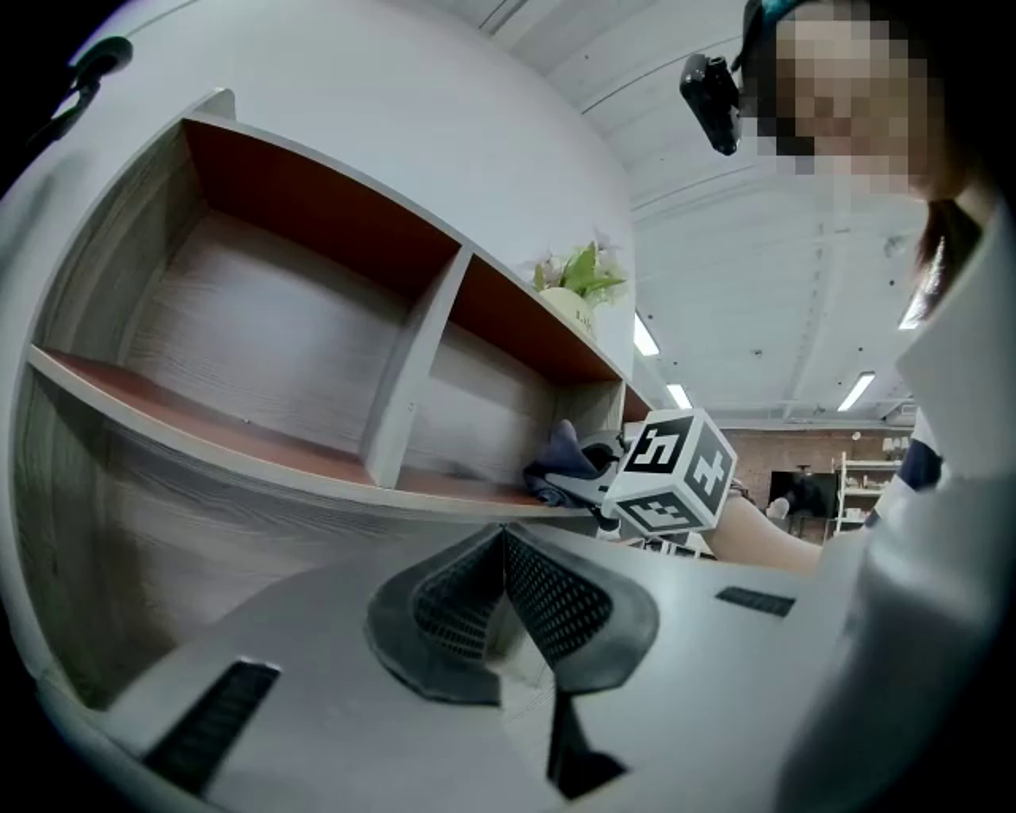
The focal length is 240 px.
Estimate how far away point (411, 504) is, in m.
0.155
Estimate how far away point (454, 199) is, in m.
0.324
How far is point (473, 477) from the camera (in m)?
0.343
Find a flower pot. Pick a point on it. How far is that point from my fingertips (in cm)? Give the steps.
Where the fingertips would meet: at (521, 517), depth ≈ 11.0 cm
Flower pot: at (573, 308), depth ≈ 31.4 cm
Ahead = object depth - fingertip depth = 31.4 - 11.0 = 20.4 cm
Right of the fingertips ≈ 8.9 cm
Down from the fingertips ≈ -19.1 cm
Total distance = √(ahead² + right² + down²) = √(20.4² + 8.9² + (-19.1)²) = 29.3 cm
